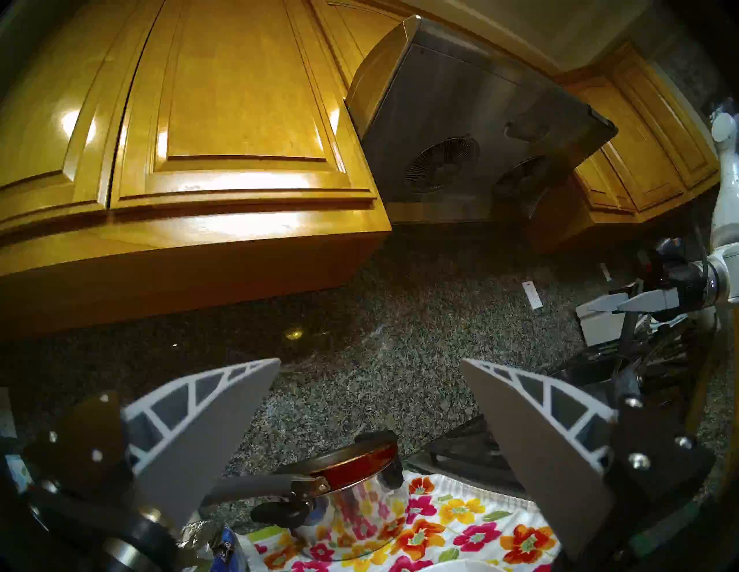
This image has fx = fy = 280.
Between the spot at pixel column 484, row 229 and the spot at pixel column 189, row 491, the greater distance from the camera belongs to the spot at pixel column 484, row 229.
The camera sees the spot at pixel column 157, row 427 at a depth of 6 centimetres.
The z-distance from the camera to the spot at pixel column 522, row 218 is 112 centimetres.
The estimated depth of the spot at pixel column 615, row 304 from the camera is 34 centimetres.
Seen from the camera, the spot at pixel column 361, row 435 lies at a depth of 53 centimetres.
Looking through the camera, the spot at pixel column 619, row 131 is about 134 centimetres away.
